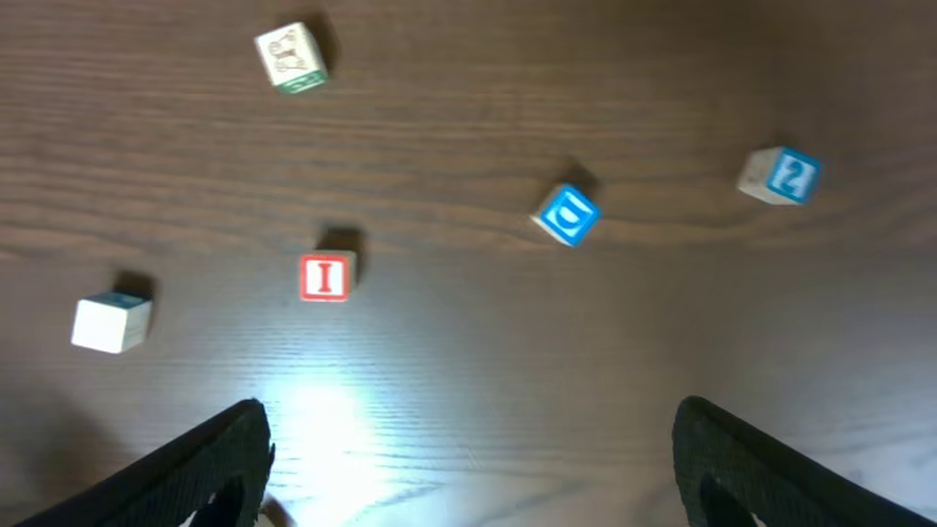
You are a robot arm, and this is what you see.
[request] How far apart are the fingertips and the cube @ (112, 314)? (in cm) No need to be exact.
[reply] 31 centimeters.
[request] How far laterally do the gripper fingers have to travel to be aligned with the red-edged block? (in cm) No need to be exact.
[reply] Left 9 centimeters.
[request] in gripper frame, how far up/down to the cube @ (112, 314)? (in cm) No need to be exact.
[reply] Down 9 centimeters.
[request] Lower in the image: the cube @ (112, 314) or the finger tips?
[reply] The finger tips.
